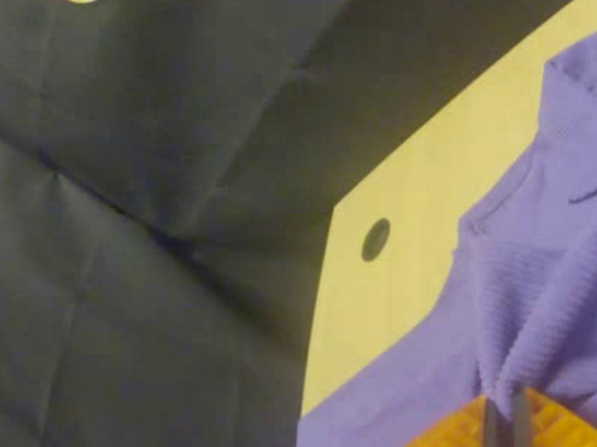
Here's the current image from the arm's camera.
**Question:** I'd like the distance from the camera to the spot at (106,85). Give it in inches.
**Answer:** 28.0in

**Question:** I'd like the distance from the camera to the spot at (160,161). Give it in inches.
**Answer:** 32.5in

**Question:** I'd like the distance from the camera to the spot at (503,110). Give it in inches.
**Answer:** 16.5in

**Question:** I'd like the distance from the camera to the spot at (179,156). Give it in inches.
**Answer:** 31.5in

**Question:** I'd like the distance from the camera to the spot at (442,47). Give it in inches.
**Answer:** 19.1in

